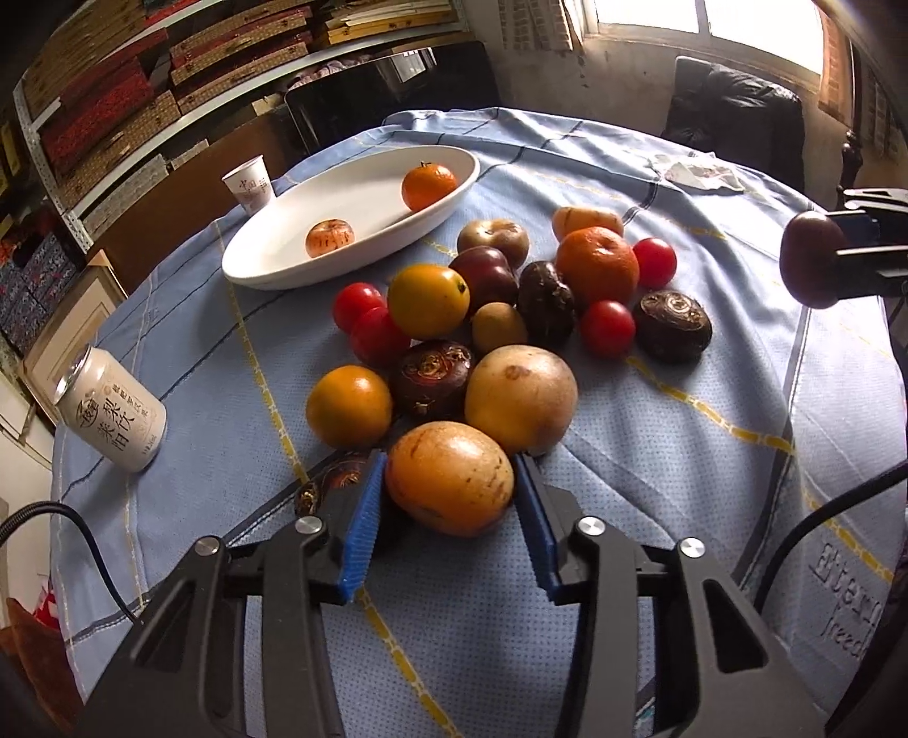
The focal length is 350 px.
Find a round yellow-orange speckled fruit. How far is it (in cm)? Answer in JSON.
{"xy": [450, 478], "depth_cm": 9.8}
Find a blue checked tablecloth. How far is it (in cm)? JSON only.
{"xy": [653, 483], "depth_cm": 11.2}
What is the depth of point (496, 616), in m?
0.10
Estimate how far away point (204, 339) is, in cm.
25.6
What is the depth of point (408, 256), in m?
0.25
